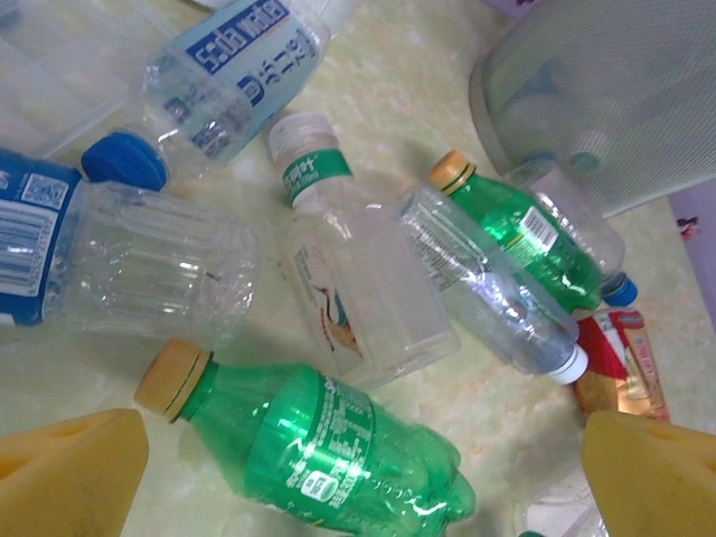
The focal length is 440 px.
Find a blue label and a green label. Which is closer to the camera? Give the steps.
Blue label: at (36, 187), depth ~ 14.7 cm
Green label: at (321, 165), depth ~ 24.7 cm
Comparison: 14.7 < 24.7
Closer: blue label
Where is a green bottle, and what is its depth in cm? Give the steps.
Location: (302, 444)
Edges: (277, 505), (339, 382)
Span in the image = sqrt((339 - 277)**2 + (505 - 382)**2) = 138 px
Actual span ~ 5.4 cm
Distance = focal length * actual span / span in the image = 440 * 5.4 / 138 = 17.2 cm
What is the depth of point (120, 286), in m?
0.157
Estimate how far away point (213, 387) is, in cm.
17.5
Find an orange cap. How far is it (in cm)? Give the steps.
Location: (172, 375)
Edges: (151, 365), (193, 388)
Span in the image = sqrt((193 - 151)**2 + (388 - 365)**2) = 48 px
Actual span ~ 1.8 cm
Distance = focal length * actual span / span in the image = 440 * 1.8 / 48 = 16.5 cm
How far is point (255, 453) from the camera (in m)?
0.167
